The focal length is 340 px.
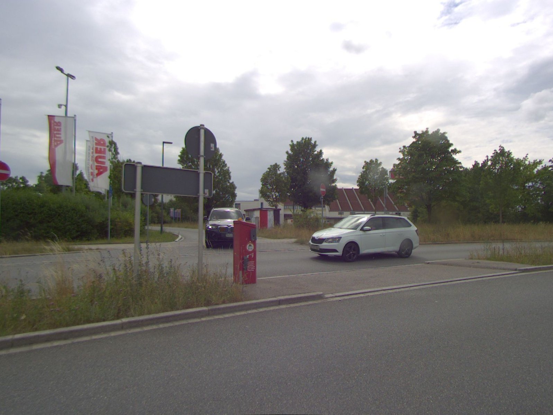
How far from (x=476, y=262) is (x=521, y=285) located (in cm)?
269

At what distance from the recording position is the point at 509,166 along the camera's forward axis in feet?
105

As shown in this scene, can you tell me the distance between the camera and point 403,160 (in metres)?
40.7

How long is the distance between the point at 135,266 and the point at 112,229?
1503 cm

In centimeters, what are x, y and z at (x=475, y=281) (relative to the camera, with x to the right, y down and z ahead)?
(417, 148, 701)

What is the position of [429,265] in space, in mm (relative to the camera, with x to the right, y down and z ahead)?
(4166, 1519, 9160)

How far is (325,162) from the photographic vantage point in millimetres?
44866

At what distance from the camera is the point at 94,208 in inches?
741

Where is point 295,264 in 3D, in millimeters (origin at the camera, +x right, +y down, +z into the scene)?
(549, 1554, 9694)

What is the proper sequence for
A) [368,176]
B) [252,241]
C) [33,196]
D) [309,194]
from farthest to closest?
[309,194] > [368,176] > [33,196] > [252,241]

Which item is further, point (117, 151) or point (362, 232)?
point (117, 151)

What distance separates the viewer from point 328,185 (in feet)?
149

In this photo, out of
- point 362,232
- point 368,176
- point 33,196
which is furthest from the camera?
point 368,176

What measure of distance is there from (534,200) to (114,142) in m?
42.8

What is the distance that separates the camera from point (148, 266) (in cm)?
619

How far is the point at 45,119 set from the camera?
20905 millimetres

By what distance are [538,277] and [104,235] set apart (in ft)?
64.1

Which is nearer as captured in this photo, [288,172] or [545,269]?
[545,269]

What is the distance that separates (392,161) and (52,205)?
118 ft

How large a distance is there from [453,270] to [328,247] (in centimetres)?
433

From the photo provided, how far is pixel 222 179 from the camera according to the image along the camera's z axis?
175ft

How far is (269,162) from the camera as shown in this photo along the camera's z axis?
135 ft
